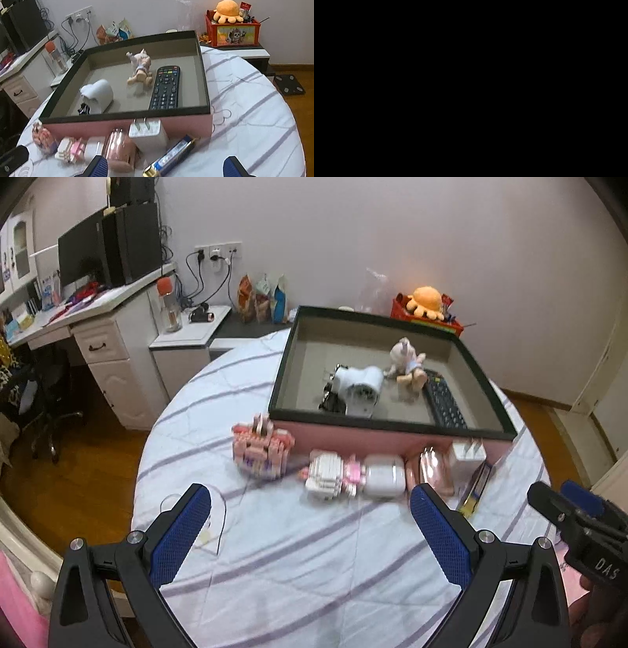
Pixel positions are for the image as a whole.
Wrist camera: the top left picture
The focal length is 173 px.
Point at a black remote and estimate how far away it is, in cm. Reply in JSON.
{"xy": [166, 88], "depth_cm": 28.9}
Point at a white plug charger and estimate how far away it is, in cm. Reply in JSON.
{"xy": [148, 133], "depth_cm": 20.2}
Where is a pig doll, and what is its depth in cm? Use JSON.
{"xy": [141, 67], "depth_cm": 29.9}
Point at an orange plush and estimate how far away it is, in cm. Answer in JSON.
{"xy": [227, 10], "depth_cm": 84.1}
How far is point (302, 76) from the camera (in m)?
1.24
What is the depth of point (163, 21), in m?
1.08
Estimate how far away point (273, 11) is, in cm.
93.6
